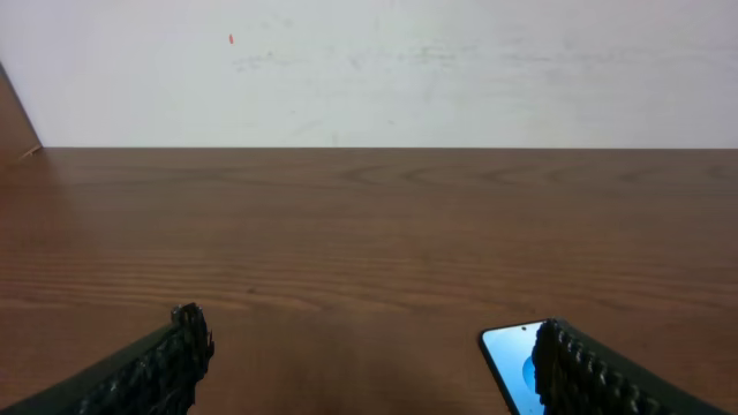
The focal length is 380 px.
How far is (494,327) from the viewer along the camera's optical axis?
30.4 centimetres

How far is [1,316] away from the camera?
1.031ft

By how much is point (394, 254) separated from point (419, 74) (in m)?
0.30

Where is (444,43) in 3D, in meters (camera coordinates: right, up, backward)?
(0.104, 0.236, -0.535)

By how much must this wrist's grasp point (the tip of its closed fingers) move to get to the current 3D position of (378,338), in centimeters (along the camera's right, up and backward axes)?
(0.6, -7.0, -20.1)

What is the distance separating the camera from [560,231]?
1.373 feet

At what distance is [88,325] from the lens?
1.003 ft

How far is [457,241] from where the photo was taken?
40.2cm

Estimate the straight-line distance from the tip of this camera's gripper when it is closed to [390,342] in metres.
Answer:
0.21

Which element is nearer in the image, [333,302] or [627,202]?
[333,302]

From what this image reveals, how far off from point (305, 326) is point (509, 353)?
15.9cm

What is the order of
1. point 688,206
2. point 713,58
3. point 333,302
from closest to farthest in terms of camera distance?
1. point 333,302
2. point 688,206
3. point 713,58

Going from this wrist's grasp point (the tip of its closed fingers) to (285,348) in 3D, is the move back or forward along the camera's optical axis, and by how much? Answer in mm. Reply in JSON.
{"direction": "forward", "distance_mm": 193}

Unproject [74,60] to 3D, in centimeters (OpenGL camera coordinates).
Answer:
(-44.8, 22.2, -55.8)

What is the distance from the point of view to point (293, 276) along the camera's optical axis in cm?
35.6

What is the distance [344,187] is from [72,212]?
1.102 feet

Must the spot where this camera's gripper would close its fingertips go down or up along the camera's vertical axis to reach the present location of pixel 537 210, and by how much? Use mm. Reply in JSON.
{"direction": "up", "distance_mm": 30}

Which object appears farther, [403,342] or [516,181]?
[516,181]

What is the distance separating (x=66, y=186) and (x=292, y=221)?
0.34 m

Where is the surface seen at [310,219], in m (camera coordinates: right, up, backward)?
(-0.072, -0.014, -0.440)

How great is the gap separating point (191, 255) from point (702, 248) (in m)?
0.54

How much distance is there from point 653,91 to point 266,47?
58.6 cm

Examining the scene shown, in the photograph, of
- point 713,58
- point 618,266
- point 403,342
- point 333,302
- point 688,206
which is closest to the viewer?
point 403,342

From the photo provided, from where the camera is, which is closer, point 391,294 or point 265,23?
point 391,294

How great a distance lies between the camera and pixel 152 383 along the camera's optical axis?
7.6cm

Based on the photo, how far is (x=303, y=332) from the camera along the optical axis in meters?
0.30

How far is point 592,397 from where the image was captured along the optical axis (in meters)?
0.07
